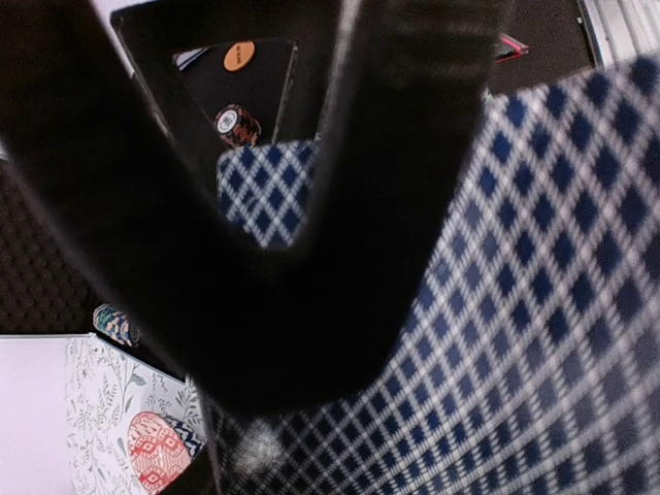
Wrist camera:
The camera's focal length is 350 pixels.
[INFO] the orange disc forward separation from the gripper tips along the gripper's axis: 40.4cm
[INFO] alignment offset from the gripper's centerline to the orange disc: 11.5cm left, 13.2cm up
